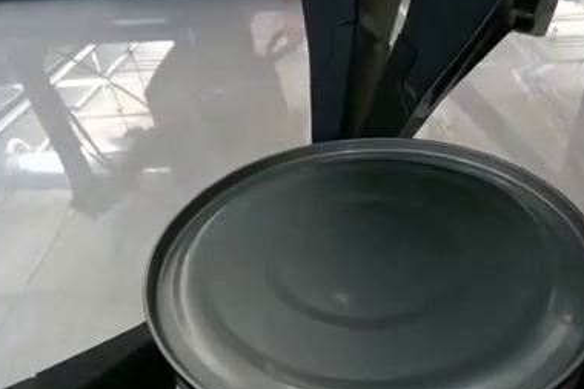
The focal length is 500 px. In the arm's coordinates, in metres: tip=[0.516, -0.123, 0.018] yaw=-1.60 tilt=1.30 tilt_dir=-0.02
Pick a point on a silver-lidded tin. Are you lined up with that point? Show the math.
Silver-lidded tin: at (378, 312)
Where the gripper would land if it went straight down: (374, 335)
Error right in the picture ≈ -0.002 m
Error up in the picture ≈ -0.015 m (measured in the arm's xy plane; from this camera angle, the point appears above the landing spot)
Picture right, in the arm's axes = (cos(yaw), sin(yaw)) = (cos(-1.60), sin(-1.60)) = (-0.029, -1.000)
Picture up, in the arm's axes = (-sin(yaw), cos(yaw)) = (1.000, -0.029)
Move = error right × picture right + error up × picture up = -0.002 × (-0.029, -1.000) + (-0.015) × (1.000, -0.029) = (-0.015, 0.002) m
New position = tip + move = (0.516, -0.123) + (-0.015, 0.002) = (0.501, -0.121) m
Length of the move = √((-0.015)² + 0.002²) = 0.015 m
Lined up (within 0.02 m)? 0.015 < 0.02, so yes
